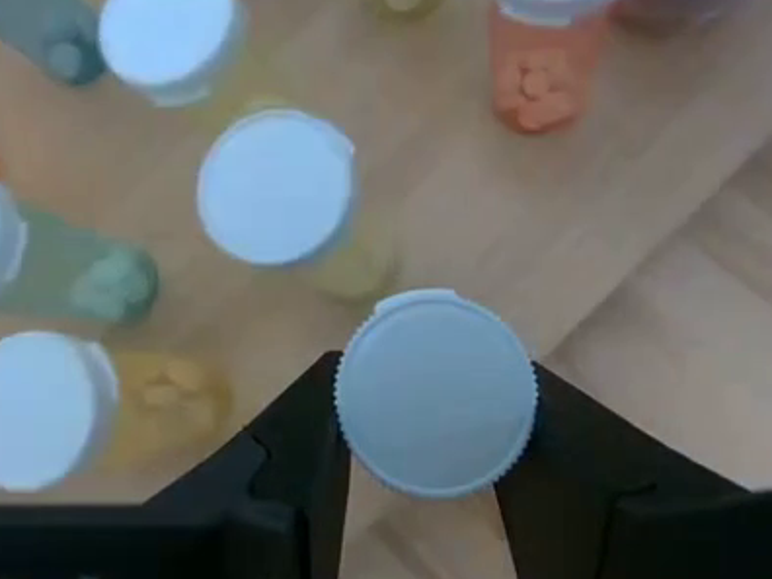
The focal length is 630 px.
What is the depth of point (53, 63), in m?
0.179
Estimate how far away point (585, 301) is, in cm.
14.9
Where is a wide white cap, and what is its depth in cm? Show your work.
Location: (437, 373)
Endpoints: (345, 351), (526, 441)
Size in the image = √((526 - 345)² + (441 - 351)²) = 202 px
True size ≈ 2.6 cm
Distance from the camera = focal length · true size / size in the image = 630 · 2.6 / 202 = 8.1 cm
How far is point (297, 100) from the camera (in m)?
0.173
